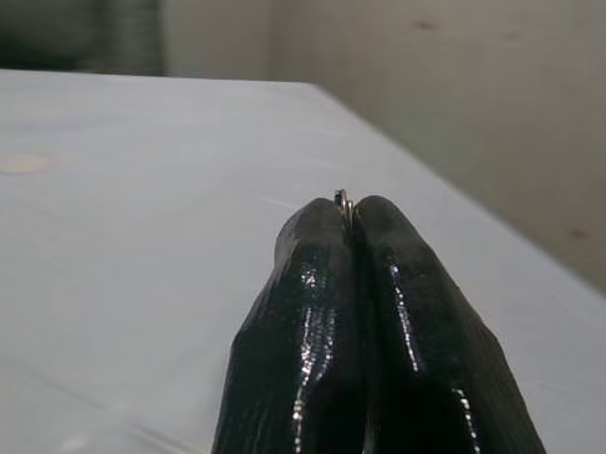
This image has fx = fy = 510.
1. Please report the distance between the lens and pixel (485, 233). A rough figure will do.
Depth: 40 cm.
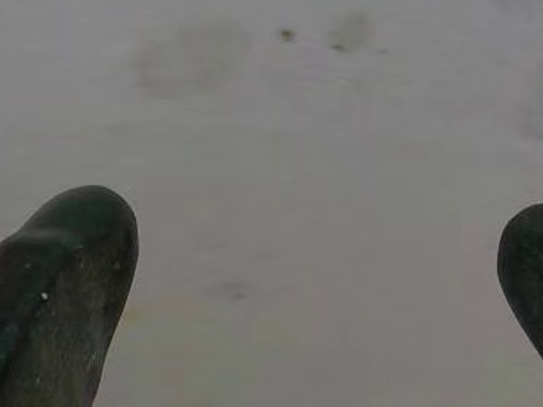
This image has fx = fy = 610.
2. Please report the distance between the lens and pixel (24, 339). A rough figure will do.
Depth: 7 cm.
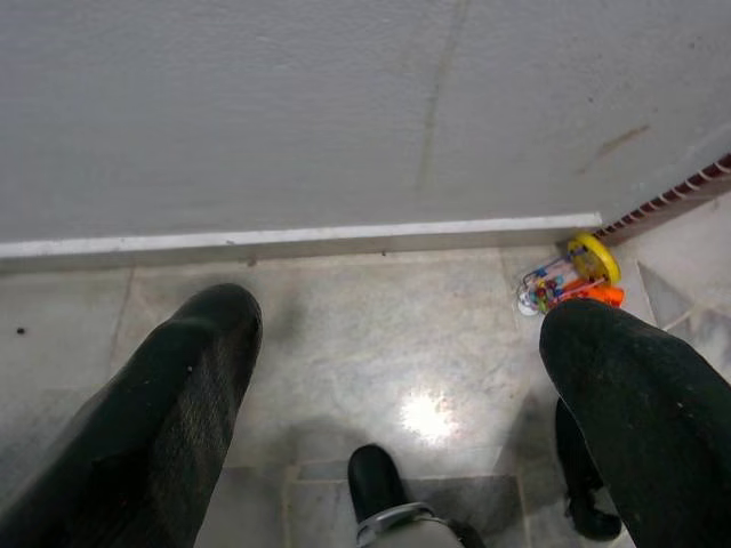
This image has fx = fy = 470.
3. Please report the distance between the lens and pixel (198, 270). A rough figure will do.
Depth: 70 cm.
